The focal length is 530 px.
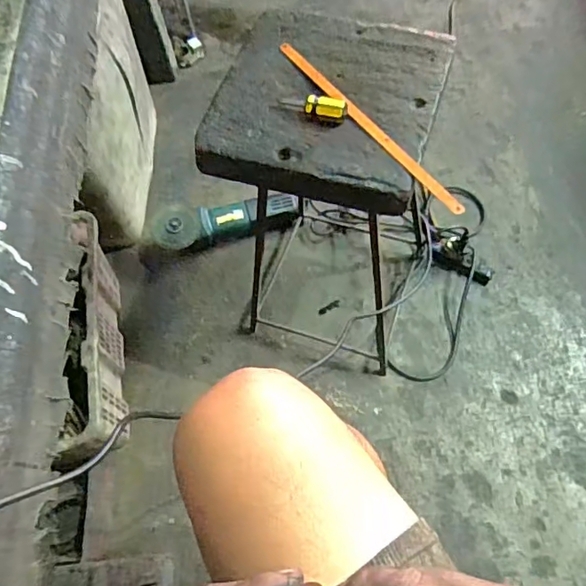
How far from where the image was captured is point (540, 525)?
0.827 metres

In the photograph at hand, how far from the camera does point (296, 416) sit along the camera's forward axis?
380 millimetres

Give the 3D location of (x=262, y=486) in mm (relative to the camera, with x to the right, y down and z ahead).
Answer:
(-20, 126, 349)

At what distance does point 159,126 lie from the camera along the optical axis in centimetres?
126.1

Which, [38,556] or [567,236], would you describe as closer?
[38,556]

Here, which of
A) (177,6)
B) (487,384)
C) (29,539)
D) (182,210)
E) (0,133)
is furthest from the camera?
(177,6)

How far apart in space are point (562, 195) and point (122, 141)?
88.8 cm

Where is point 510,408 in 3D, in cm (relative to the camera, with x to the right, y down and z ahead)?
(36.8, 19.7, 90.6)

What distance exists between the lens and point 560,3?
1.368 m

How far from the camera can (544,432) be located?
88.8cm

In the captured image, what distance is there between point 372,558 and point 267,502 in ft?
0.244

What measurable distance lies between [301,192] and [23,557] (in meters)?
0.435

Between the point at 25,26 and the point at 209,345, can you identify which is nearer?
the point at 25,26

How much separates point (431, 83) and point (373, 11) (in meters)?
0.966

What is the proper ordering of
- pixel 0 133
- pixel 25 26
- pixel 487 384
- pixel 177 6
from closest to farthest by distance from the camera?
pixel 0 133 < pixel 25 26 < pixel 487 384 < pixel 177 6

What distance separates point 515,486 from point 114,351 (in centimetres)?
67.2

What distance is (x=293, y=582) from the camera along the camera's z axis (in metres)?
0.282

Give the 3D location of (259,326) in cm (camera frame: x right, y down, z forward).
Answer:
(-6.3, 6.3, 100.3)

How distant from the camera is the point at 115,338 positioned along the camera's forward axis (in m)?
0.846

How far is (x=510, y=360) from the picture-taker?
3.092 ft

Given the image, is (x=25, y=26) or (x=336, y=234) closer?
(x=25, y=26)

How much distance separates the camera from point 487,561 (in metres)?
0.812

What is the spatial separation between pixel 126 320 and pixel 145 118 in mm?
414
